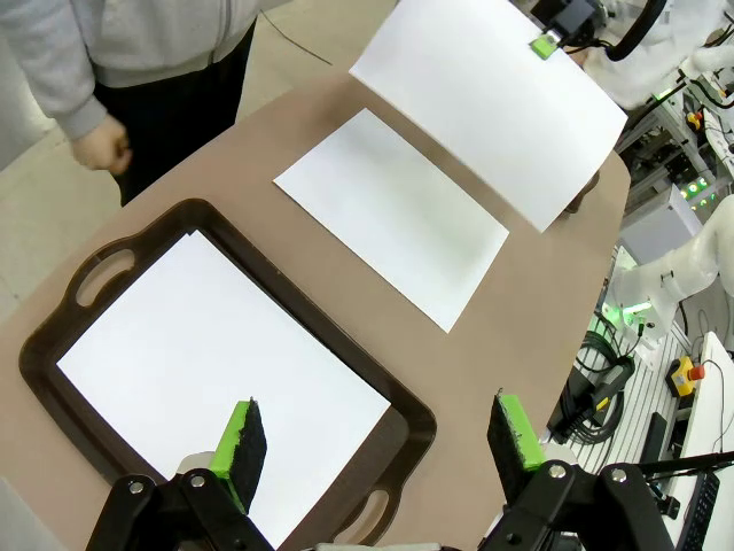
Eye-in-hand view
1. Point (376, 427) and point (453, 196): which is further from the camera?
point (453, 196)
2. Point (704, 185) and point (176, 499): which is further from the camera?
point (704, 185)
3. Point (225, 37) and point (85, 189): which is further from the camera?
point (85, 189)
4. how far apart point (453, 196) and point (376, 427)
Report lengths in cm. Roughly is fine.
35 cm
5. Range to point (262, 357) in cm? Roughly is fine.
42 cm
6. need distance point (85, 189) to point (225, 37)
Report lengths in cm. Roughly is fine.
119 cm
